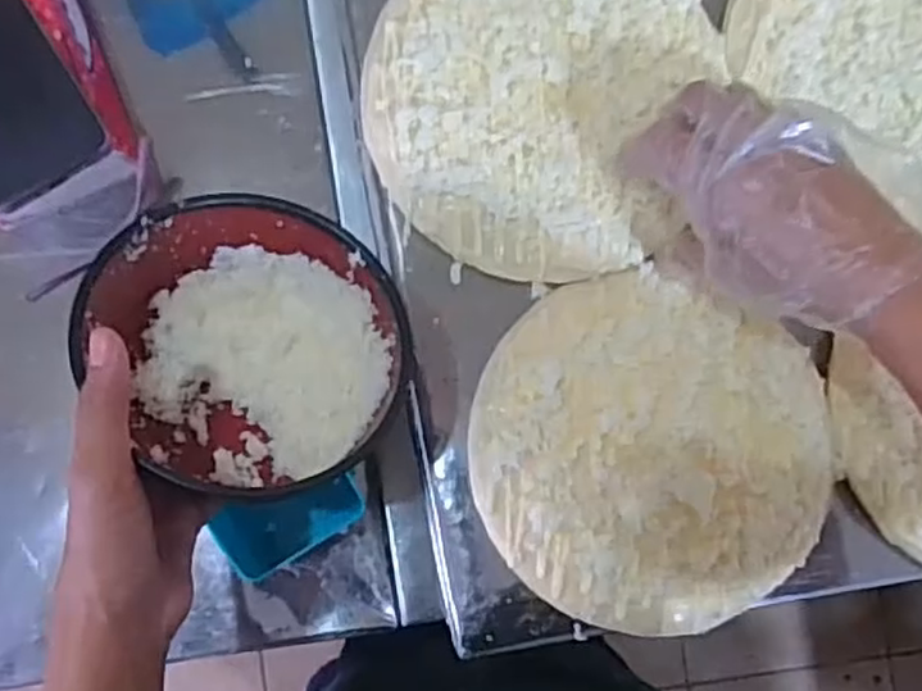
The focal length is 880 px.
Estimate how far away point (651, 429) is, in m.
0.47
